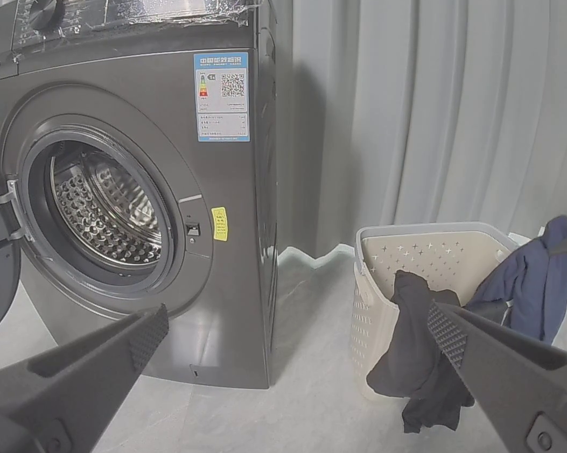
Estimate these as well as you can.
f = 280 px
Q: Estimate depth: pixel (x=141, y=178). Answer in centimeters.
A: about 37.2 centimeters
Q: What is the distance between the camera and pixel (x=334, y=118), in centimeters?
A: about 81.9 centimeters
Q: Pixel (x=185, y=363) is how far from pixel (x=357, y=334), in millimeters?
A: about 391 millimeters
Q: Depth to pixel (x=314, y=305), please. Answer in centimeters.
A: about 90.4 centimeters
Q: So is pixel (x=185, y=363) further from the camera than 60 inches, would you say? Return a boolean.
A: false
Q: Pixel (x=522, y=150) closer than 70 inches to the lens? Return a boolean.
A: true
